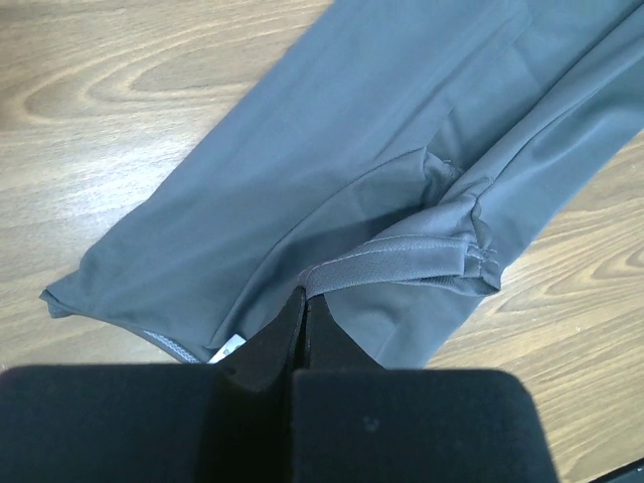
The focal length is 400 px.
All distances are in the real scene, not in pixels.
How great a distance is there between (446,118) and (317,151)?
9.4 cm

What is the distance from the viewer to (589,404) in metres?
0.34

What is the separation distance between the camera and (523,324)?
309 millimetres

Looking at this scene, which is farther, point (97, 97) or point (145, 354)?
point (145, 354)

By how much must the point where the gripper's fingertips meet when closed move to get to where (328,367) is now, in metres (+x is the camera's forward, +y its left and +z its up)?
(-0.072, -0.007, -0.005)

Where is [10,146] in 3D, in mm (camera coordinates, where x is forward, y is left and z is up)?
(217, 175, 56)

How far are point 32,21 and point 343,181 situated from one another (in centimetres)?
19.4

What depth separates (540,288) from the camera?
30.9 centimetres

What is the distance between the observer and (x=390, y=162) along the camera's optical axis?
0.855 ft

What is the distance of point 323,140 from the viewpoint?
250 millimetres

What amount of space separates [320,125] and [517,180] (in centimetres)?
14.6

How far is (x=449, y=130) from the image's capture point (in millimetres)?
270

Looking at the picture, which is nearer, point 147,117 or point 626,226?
point 147,117

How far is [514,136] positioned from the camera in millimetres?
271

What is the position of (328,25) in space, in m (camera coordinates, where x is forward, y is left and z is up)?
(0.245, -0.002, 0.138)

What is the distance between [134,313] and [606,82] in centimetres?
35.9

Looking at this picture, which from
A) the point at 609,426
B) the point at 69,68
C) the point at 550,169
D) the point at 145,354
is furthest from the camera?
the point at 609,426

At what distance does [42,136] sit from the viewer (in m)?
0.22

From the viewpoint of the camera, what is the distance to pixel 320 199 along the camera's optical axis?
25.5 cm

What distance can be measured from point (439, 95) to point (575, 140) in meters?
0.11

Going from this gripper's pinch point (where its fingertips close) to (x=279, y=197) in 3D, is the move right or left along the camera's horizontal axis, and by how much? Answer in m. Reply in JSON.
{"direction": "left", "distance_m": 0.022}

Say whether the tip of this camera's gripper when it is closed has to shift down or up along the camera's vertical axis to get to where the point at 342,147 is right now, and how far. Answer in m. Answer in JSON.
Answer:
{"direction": "up", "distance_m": 0.082}

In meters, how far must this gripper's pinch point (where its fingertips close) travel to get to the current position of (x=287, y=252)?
0.11

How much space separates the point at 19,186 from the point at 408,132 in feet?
0.77

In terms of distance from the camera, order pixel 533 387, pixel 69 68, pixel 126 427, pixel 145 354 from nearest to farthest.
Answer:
pixel 126 427 < pixel 69 68 < pixel 145 354 < pixel 533 387

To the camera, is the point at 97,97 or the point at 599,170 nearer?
the point at 97,97

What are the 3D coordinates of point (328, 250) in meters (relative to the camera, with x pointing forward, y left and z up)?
(0.260, -0.003, -0.002)
